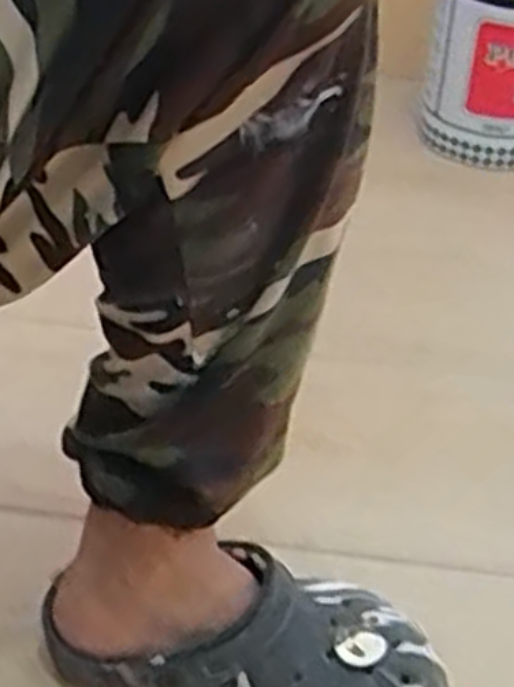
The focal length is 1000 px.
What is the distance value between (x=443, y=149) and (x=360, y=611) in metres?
0.589

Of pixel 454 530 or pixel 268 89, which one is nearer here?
pixel 268 89

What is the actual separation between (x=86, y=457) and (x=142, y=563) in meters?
0.073

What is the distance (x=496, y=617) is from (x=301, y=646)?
0.155 metres

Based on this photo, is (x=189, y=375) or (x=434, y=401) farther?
(x=434, y=401)

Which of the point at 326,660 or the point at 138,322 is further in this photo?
the point at 326,660

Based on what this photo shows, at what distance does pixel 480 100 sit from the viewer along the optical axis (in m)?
0.983

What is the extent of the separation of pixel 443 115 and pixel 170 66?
2.256ft

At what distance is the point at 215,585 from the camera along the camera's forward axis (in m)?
0.581

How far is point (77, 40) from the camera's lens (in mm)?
381

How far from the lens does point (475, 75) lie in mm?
976

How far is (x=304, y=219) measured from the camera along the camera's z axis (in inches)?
18.06

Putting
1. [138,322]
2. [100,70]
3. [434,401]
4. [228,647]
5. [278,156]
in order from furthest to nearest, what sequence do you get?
[434,401] > [228,647] > [138,322] > [278,156] > [100,70]

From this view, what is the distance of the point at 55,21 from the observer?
0.379m

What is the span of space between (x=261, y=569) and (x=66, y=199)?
0.270 meters

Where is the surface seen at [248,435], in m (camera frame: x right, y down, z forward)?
(-0.004, 0.046, 0.511)

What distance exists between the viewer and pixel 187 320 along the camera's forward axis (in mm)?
470

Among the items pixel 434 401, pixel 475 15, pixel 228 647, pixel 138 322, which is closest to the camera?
pixel 138 322

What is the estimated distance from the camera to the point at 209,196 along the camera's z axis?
43.7 cm

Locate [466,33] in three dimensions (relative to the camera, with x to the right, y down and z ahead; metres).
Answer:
(0.207, -0.305, 0.960)

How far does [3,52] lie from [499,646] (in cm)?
47.8

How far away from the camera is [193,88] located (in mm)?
396

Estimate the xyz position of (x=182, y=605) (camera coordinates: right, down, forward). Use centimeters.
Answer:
(-4.1, 14.4, 57.6)
